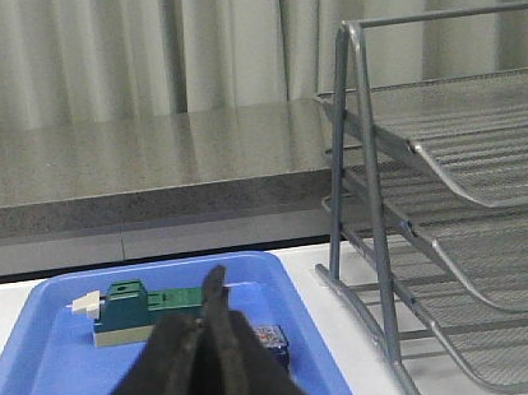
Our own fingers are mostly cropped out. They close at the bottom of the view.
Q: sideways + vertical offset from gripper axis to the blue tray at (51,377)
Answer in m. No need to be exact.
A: Aligning the claw with the blue tray at (51,377) in the gripper's own frame takes 0.12 m to the left and 0.24 m down.
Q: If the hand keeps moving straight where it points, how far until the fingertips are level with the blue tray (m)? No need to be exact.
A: That'd be 0.34 m.
